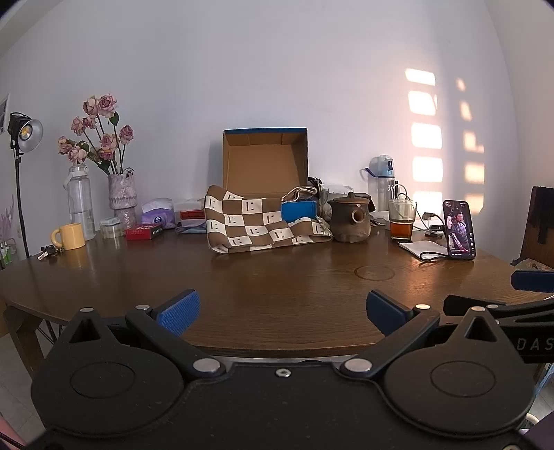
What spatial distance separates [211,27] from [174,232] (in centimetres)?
88.8

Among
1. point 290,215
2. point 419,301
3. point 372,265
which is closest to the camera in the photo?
point 419,301

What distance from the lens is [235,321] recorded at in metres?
0.323

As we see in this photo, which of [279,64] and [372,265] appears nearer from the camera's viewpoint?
[372,265]

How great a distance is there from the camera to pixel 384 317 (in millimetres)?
114

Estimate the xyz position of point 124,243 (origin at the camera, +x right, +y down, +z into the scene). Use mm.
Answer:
(-514, 52, 728)

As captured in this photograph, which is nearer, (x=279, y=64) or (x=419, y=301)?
(x=419, y=301)

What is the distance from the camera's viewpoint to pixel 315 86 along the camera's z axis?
89.5cm

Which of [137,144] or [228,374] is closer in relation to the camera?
[228,374]

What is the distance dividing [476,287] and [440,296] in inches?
3.39

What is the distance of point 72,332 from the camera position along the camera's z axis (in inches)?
2.50

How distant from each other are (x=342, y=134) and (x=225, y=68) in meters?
0.543

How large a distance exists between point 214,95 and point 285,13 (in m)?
0.484

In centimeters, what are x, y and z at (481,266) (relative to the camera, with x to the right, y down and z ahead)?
(41.6, 8.1, 42.0)

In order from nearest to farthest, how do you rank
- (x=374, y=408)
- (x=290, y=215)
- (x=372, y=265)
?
1. (x=374, y=408)
2. (x=372, y=265)
3. (x=290, y=215)

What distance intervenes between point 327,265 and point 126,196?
33.14 inches

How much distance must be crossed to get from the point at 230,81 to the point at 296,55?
28.5 cm

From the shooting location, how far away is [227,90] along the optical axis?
2.991 ft

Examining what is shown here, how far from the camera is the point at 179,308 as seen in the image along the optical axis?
0.371ft

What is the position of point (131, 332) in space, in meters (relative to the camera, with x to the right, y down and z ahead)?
(-0.058, 0.040, 0.081)

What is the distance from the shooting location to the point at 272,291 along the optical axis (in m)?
0.405

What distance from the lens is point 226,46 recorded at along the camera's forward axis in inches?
33.98

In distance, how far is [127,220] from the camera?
91.8cm
